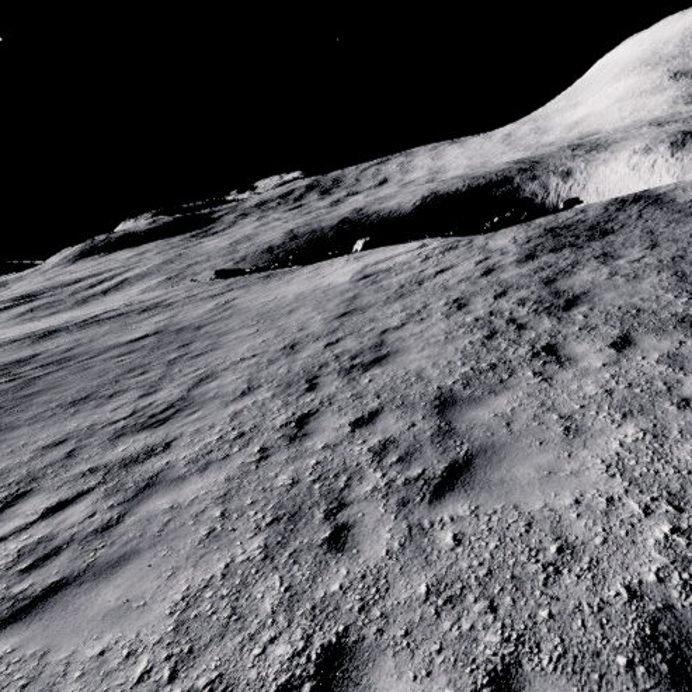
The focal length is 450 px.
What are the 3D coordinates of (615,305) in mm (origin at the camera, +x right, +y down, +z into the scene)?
(5026, -752, 8041)

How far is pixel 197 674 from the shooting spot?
125 inches

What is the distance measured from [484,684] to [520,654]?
0.30 metres

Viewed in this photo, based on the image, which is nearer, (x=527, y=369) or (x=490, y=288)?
(x=527, y=369)

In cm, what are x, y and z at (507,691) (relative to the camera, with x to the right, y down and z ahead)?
(96, 205, 251)

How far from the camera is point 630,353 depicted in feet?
20.5

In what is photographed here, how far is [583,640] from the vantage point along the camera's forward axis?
267 cm

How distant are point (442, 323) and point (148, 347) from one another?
31.3ft

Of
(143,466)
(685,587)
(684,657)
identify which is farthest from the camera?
(143,466)

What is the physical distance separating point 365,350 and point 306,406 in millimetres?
2453

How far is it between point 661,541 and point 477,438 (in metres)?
2.24

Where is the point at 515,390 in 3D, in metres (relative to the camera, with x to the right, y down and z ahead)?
(2.42, 0.64, 6.18)

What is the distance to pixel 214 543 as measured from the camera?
4.55m

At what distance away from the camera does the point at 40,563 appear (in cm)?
495

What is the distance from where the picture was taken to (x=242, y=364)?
10394 millimetres

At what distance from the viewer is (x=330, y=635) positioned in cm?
319

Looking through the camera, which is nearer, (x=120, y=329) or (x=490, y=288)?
(x=490, y=288)

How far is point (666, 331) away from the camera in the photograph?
21.5ft

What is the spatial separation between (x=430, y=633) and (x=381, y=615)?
406mm

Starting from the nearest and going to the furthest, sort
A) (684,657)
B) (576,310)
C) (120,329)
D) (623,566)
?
(684,657)
(623,566)
(576,310)
(120,329)

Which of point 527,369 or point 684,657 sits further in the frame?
point 527,369

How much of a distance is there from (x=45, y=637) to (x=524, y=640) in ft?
12.8

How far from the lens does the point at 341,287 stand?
16205 millimetres
